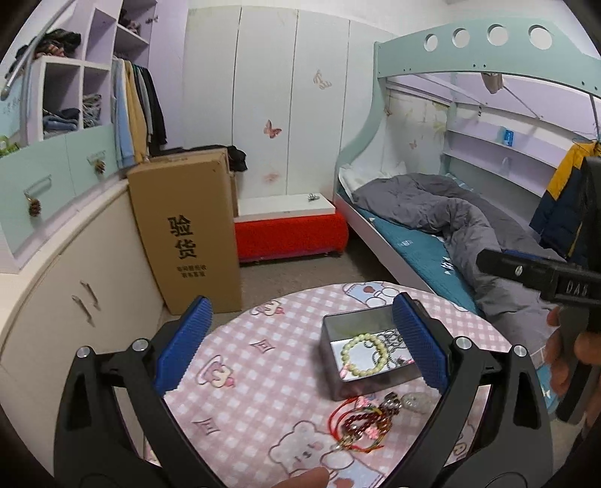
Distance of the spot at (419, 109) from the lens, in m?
It's 1.605 m away.

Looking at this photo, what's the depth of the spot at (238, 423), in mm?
It's roughly 188 mm from the lens.

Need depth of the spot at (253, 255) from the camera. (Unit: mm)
Maybe 1477 mm.

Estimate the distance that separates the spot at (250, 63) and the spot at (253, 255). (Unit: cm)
128.6 cm or so.

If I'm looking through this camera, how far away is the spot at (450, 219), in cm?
It's roughly 104.0 cm from the lens.

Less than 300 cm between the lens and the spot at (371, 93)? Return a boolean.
True

